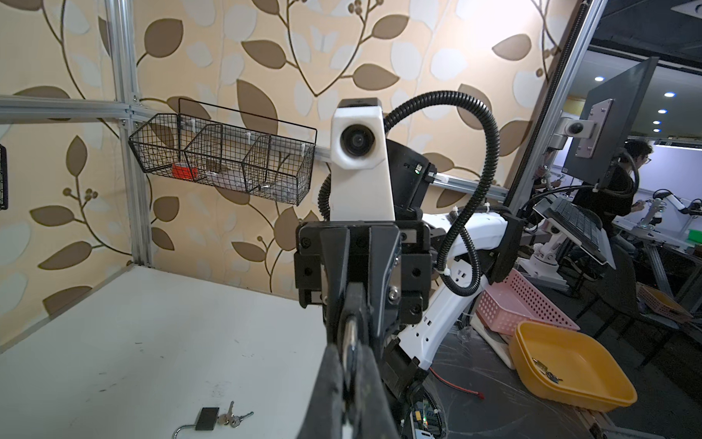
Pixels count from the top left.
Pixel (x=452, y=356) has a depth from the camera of 686 millimetres.
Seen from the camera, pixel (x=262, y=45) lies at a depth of 610 millimetres.
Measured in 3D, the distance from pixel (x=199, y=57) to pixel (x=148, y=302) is 586 millimetres.
